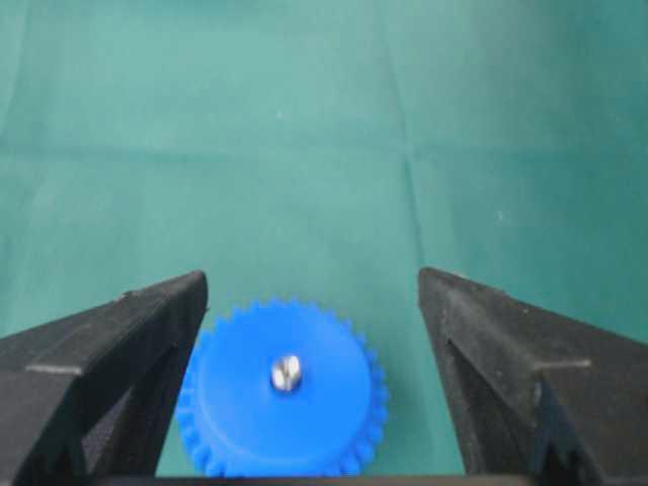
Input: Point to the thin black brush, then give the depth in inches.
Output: No thin black brush visible.
Input: Find the gear. Give the pixel, then the depth in inches.
Output: <238, 410>, 10.0 inches
